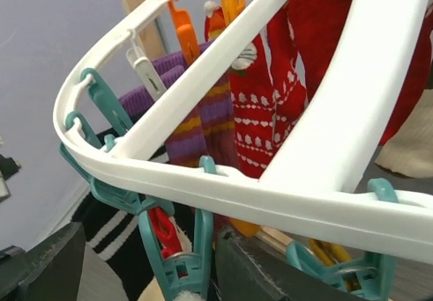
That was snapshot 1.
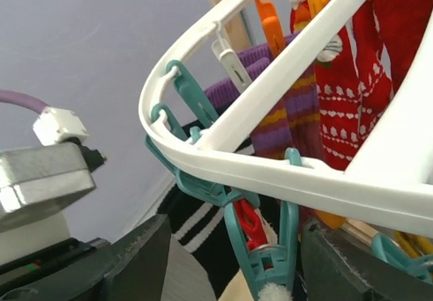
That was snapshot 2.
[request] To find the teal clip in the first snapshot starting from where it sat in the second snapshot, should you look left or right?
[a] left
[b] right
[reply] a
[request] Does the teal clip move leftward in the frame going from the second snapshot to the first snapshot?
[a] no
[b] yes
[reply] b
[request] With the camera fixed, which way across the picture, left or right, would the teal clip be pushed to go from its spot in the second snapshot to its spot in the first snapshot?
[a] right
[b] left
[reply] b
